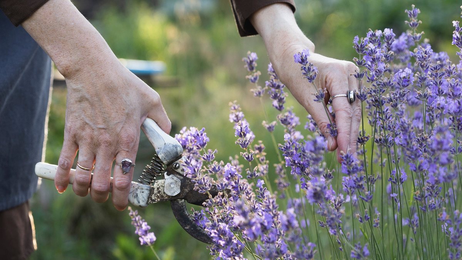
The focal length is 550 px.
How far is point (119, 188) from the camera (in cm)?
51.7
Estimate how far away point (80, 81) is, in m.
0.494
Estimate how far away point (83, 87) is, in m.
0.494
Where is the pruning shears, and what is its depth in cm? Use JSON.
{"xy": [155, 186], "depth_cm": 56.3}
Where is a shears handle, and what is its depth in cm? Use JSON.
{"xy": [134, 190], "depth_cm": 55.5}
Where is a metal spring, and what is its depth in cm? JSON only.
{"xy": [152, 171], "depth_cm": 57.1}
